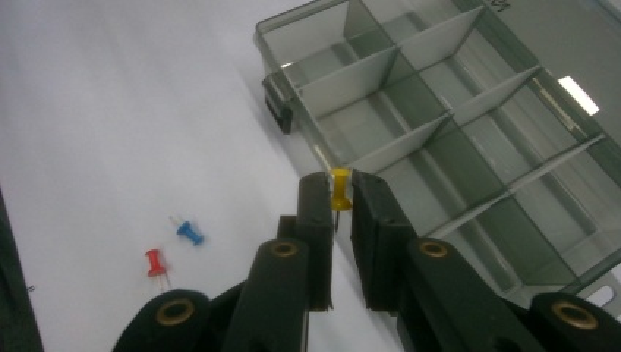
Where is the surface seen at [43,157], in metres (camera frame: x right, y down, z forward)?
(-0.162, -0.011, 0.192)

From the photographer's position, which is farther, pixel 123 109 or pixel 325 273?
pixel 123 109

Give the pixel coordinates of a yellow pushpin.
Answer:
(339, 188)

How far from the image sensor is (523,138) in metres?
0.20

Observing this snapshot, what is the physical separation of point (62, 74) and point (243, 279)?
7.21 inches

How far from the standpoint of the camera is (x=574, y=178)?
0.20 meters

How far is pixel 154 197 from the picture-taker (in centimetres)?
18.6

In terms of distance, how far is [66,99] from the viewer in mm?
205

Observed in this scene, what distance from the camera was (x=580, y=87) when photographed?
0.724ft

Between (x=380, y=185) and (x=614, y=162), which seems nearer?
(x=380, y=185)

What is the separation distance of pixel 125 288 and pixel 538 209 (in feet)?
0.79

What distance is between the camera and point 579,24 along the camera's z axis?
239mm

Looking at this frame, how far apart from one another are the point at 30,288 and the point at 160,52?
0.525 ft

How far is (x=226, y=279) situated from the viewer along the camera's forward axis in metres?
0.17

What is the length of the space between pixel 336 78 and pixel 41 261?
7.44 inches

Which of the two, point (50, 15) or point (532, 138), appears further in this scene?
point (50, 15)

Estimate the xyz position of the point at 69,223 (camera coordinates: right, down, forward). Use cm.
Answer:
(-13.7, 2.7, 18.0)

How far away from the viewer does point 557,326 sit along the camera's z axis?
0.05 meters
